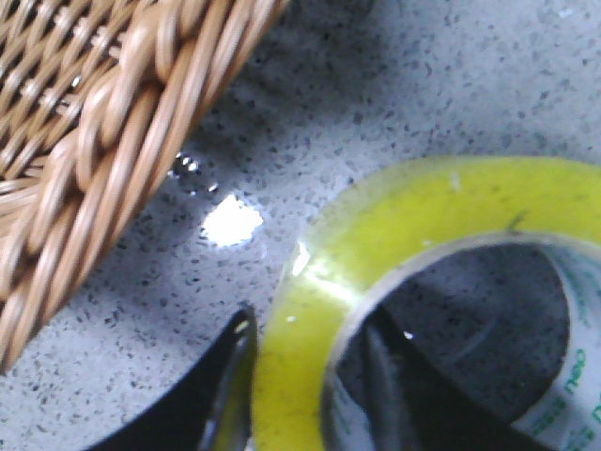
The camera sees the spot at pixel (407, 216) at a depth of eighty-nine millimetres.
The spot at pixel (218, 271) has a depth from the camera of one hundred forty-five millimetres.
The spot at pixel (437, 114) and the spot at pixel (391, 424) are ninety-two millimetres apart.
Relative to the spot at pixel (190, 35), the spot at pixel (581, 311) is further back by fifty-nine millimetres.
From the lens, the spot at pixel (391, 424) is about seventy-seven millimetres away.
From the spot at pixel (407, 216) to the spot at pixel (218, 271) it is seventy-six millimetres.
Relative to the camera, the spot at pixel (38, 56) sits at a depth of one hundred twenty-seven millimetres.
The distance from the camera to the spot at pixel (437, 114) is one hundred thirty-eight millimetres.
